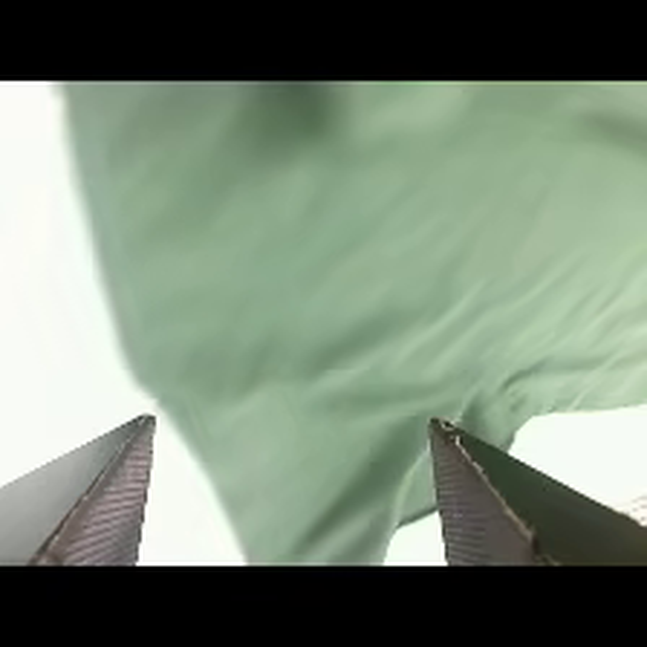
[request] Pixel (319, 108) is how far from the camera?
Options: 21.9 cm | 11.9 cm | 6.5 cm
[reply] 21.9 cm
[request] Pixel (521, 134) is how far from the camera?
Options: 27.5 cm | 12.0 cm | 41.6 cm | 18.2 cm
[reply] 27.5 cm
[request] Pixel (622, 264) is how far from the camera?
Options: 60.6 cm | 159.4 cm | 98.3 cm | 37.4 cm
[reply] 37.4 cm
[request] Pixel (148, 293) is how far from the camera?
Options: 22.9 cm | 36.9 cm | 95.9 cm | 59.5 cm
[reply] 22.9 cm
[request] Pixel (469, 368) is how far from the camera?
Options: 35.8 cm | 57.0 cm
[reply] 35.8 cm
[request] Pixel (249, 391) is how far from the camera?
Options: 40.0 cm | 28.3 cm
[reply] 28.3 cm
